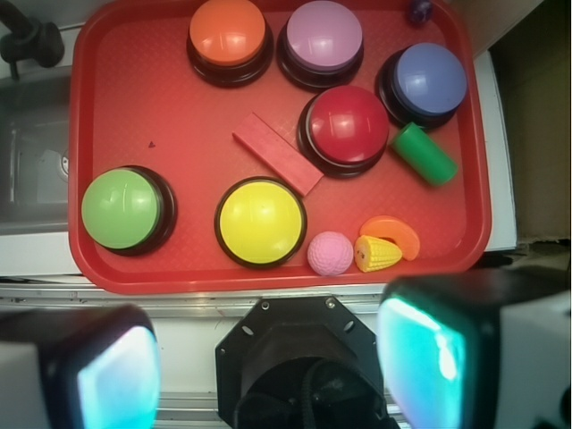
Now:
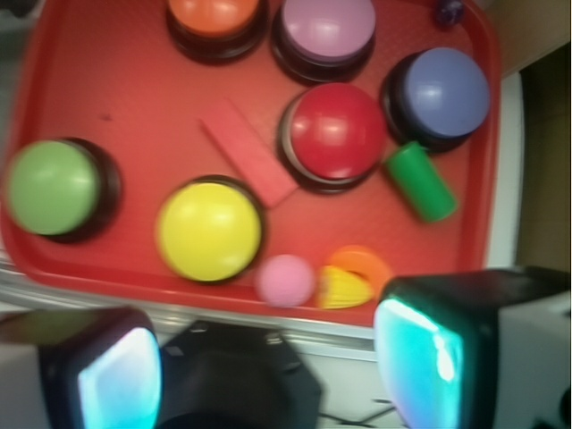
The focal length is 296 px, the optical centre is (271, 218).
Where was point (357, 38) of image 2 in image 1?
[349, 48]
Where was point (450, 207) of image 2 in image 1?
[451, 170]
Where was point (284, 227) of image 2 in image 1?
[317, 211]
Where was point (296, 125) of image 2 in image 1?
[313, 125]
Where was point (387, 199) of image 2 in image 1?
[398, 174]
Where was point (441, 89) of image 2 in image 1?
[424, 77]
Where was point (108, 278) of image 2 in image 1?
[176, 280]
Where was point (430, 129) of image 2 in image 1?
[423, 109]
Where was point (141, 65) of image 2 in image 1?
[174, 98]
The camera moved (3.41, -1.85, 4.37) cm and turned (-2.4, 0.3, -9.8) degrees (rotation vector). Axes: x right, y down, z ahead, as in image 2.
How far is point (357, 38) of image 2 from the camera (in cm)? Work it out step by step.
Match in image 1: (349, 48)
Lens distortion: too large to triangulate
Estimated depth ~ 21.5 cm
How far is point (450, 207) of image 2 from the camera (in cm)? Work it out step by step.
Match in image 1: (451, 170)
Lens distortion: too large to triangulate
Estimated depth ~ 22.3 cm
